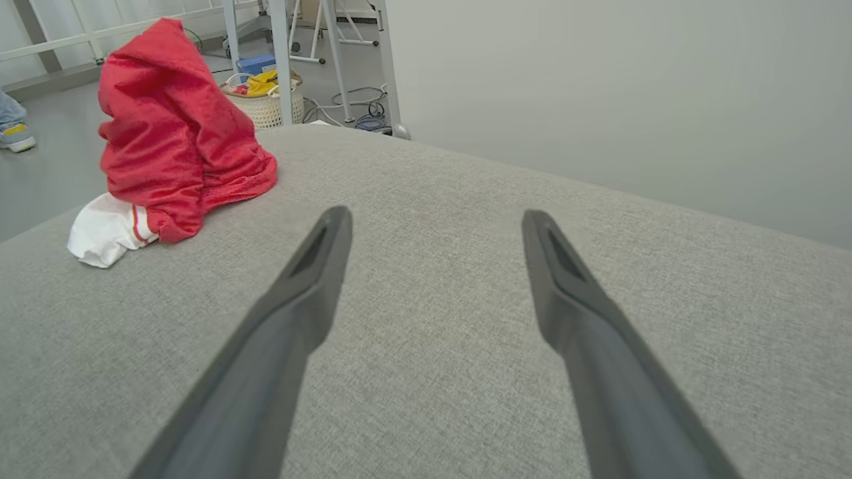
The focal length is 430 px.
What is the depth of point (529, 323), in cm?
23.6
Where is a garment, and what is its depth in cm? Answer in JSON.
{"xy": [169, 130], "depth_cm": 36.0}
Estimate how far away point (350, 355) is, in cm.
23.1
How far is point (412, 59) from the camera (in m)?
0.743
